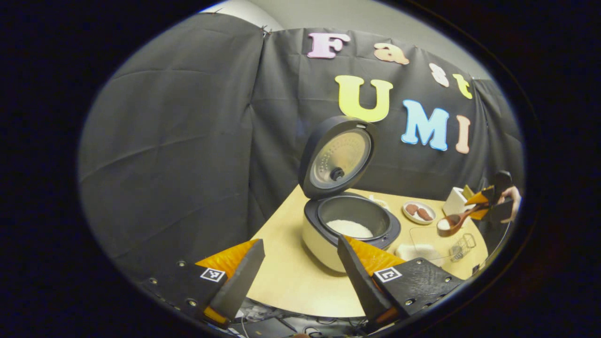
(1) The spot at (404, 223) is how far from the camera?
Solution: 57.0 centimetres
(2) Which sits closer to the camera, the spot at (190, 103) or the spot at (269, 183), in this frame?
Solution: The spot at (190, 103)
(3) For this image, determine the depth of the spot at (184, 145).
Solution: 54.0 centimetres
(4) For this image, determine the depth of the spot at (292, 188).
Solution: 106.2 centimetres
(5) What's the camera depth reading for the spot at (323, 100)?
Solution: 80.9 centimetres
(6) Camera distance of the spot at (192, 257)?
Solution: 56.4 centimetres
